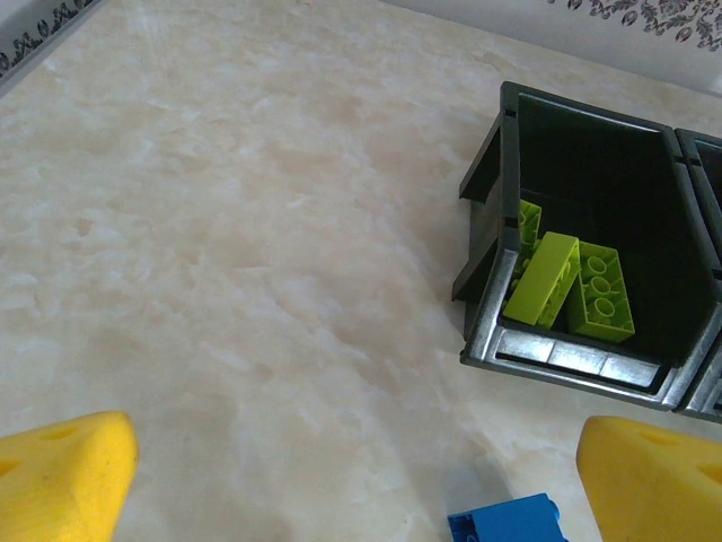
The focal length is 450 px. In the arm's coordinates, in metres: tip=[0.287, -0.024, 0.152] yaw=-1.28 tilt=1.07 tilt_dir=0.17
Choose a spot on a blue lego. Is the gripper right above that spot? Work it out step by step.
Blue lego: at (505, 524)
Spot straight below the gripper: (296, 512)
Offset right in the picture ≈ 0.088 m
Offset up in the picture ≈ -0.006 m
Picture right, in the arm's axes = (cos(yaw), sin(yaw)) = (cos(-1.28), sin(-1.28)) = (0.287, -0.958)
Picture up, in the arm's axes = (-sin(yaw), cos(yaw)) = (0.958, 0.287)
Move = offset right × picture right + offset up × picture up = 0.088 × (0.287, -0.958) + (-0.006) × (0.958, 0.287) = (0.020, -0.086) m
New position = tip + move = (0.287, -0.024) + (0.020, -0.086) = (0.307, -0.110) m
Distance to move = √(0.020² + (-0.086)²) = 0.088 m
Lined up (within 0.02 m)? 0.088 ≥ 0.02, so no
